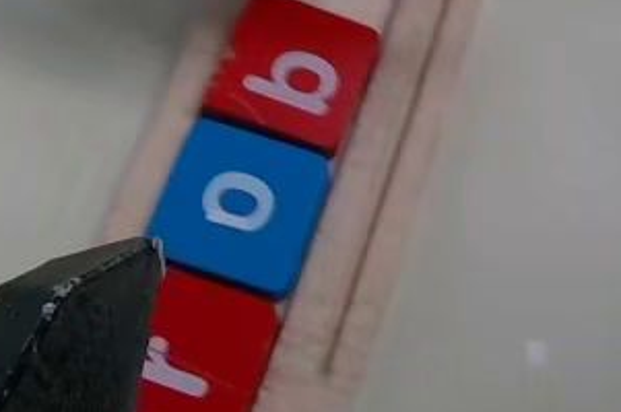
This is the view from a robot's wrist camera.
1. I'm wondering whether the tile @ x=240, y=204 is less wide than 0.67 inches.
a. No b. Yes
a.
